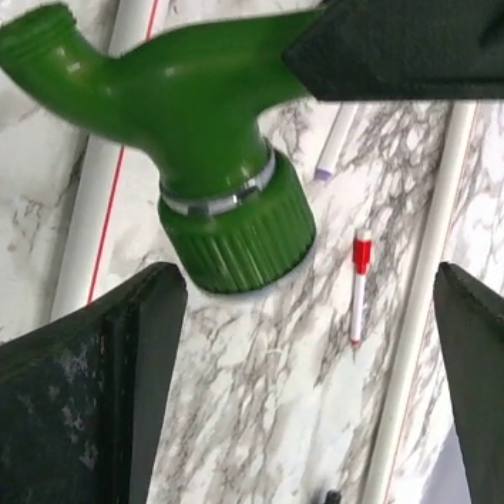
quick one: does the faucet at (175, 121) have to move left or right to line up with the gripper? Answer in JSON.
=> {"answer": "right"}
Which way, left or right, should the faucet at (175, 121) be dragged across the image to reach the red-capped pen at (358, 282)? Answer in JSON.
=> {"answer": "right"}
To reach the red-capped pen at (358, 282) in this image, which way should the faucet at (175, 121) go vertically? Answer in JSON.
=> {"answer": "down"}
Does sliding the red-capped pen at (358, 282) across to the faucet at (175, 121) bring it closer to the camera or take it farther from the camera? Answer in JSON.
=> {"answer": "closer"}
